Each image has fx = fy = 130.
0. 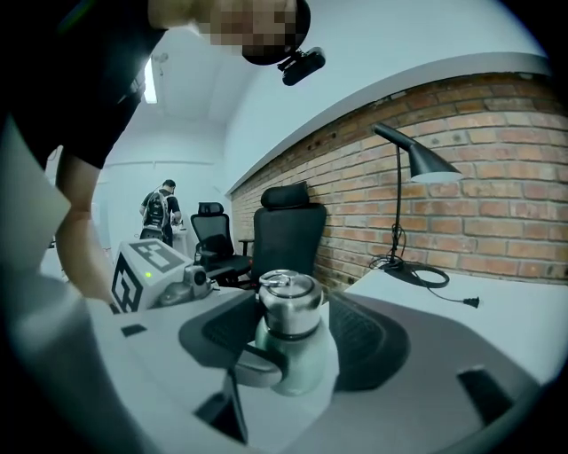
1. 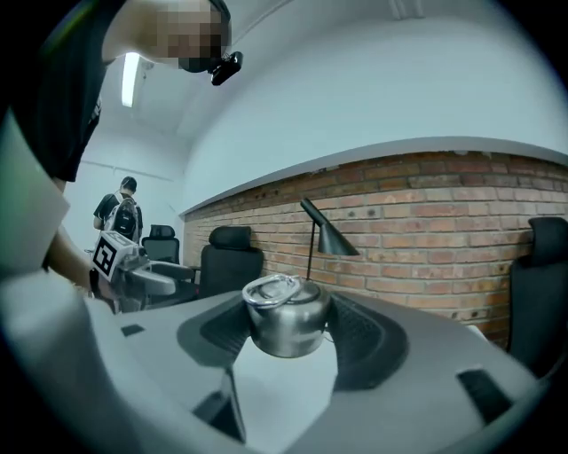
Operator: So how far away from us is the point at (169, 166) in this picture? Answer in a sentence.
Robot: Seen from the camera, the point at (169, 166) lies at a depth of 2110 mm.
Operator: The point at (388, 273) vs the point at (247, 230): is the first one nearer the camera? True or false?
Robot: true
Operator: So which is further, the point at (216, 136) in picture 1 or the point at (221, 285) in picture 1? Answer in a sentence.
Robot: Of the point at (216, 136) in picture 1 and the point at (221, 285) in picture 1, the one sitting further away is the point at (216, 136) in picture 1.
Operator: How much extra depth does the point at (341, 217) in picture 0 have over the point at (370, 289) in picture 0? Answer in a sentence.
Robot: The front-to-back separation from the point at (370, 289) in picture 0 back to the point at (341, 217) in picture 0 is 337 mm.
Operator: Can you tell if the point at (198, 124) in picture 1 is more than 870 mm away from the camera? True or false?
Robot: true
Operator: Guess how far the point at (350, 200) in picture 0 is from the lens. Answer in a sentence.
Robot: The range from the camera to the point at (350, 200) in picture 0 is 594 mm.
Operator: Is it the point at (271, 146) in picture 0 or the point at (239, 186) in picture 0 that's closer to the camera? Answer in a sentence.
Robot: Between the point at (271, 146) in picture 0 and the point at (239, 186) in picture 0, the lens is nearest to the point at (271, 146) in picture 0.
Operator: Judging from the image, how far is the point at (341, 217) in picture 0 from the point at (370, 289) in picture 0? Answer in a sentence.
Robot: Measured point to point, the point at (341, 217) in picture 0 and the point at (370, 289) in picture 0 are 399 mm apart.
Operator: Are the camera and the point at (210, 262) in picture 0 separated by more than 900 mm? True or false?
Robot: true
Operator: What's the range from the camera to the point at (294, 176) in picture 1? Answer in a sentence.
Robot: Relative to the camera, the point at (294, 176) in picture 1 sits at a depth of 770 mm.
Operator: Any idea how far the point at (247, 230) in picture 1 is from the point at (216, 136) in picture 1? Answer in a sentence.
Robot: The point at (247, 230) in picture 1 and the point at (216, 136) in picture 1 sit about 1457 mm from each other.
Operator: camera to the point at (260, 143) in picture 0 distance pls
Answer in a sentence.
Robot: The depth of the point at (260, 143) in picture 0 is 1037 mm.
